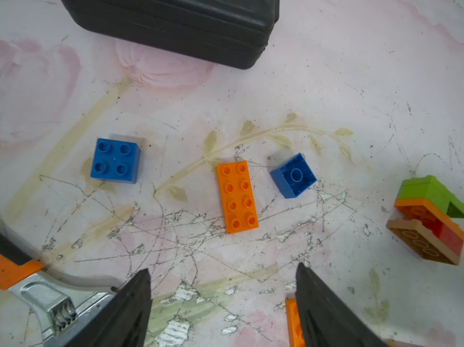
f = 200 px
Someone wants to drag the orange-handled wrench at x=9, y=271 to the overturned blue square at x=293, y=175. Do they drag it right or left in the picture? right
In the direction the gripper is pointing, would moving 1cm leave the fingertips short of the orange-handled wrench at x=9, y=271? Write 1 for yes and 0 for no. 1
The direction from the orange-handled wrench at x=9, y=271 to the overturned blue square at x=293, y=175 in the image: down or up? up
